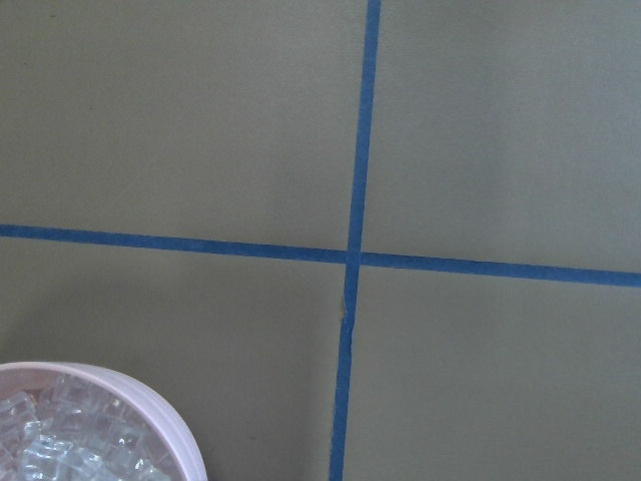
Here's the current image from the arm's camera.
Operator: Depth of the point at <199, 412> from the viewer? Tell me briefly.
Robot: Its depth is about 349 mm.
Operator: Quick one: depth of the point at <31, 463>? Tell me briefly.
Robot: 296 mm, roughly.
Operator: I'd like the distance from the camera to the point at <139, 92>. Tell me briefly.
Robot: Somewhere near 370 mm.
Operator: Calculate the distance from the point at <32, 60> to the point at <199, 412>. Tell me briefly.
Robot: Straight line: 315 mm.
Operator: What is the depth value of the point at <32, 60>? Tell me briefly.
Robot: Somewhere near 380 mm.
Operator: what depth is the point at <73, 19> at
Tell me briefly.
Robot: 379 mm.
